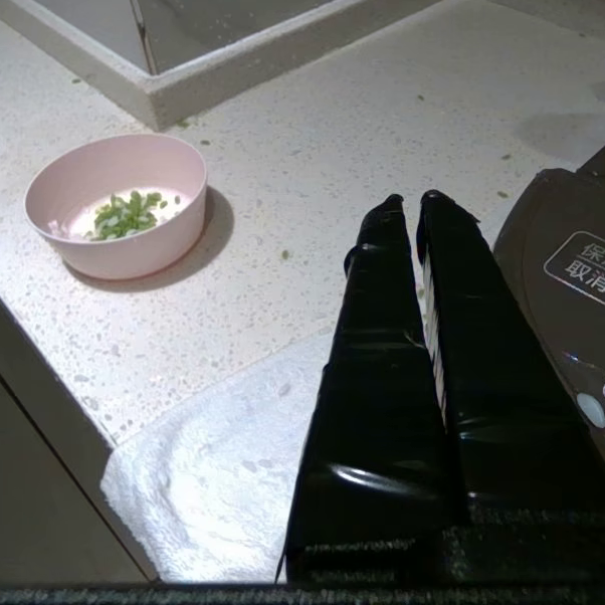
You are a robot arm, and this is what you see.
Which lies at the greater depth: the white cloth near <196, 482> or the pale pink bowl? That's the pale pink bowl.
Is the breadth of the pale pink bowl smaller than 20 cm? Yep
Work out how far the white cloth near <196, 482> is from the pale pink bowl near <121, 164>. Best guess: 26.1 cm.
